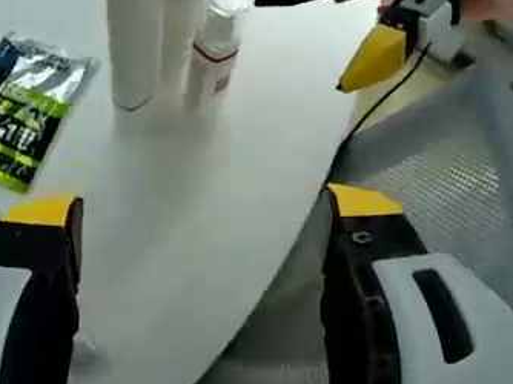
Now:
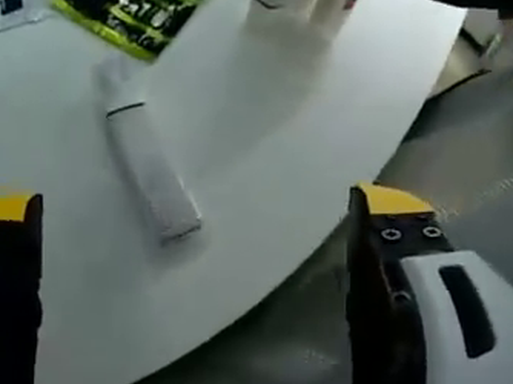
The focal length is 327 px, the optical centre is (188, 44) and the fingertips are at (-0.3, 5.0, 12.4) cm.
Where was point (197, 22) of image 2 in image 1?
[66, 133]
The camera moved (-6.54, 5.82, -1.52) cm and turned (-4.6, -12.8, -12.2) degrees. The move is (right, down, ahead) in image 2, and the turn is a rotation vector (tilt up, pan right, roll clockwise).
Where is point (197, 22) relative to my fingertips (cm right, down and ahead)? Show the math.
Same point in image 1: (66, 133)
Lens distortion: too large to triangulate
Depth by eye ≈ 29.6 cm
Right of the camera = (x − centre x) × depth / focal length = (197 − 188) × 29.6 / 327 = 0.8 cm
Down from the camera = (y − centre y) × depth / focal length = (22 − 44) × 29.6 / 327 = -2.0 cm
Offset = (right, down, depth) − fingertips = (0.8, -2.0, 29.6) − (-0.3, 5.0, 12.4) = (1.1, -7.0, 17.2) cm
Would the fingertips close on that exact spot? no
